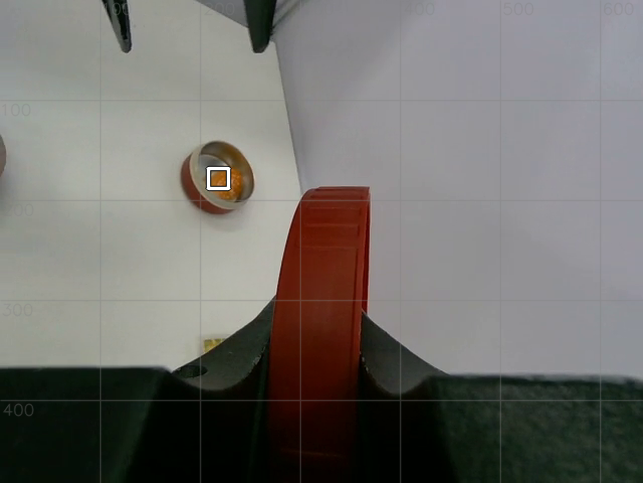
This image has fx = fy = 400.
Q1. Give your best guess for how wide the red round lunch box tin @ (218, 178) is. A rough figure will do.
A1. 11 centimeters

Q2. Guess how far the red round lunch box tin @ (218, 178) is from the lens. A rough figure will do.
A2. 63 centimeters

